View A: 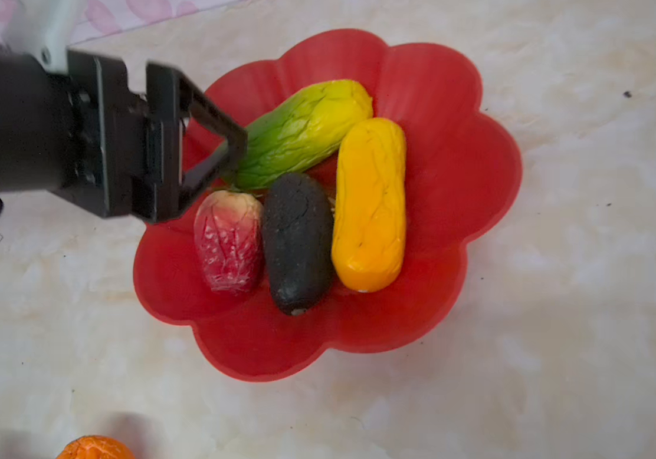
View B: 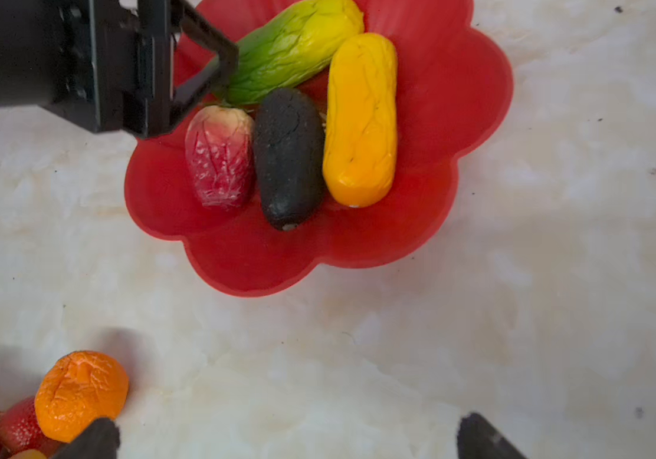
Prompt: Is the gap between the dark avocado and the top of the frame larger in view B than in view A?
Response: no

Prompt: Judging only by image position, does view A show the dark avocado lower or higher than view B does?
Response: lower

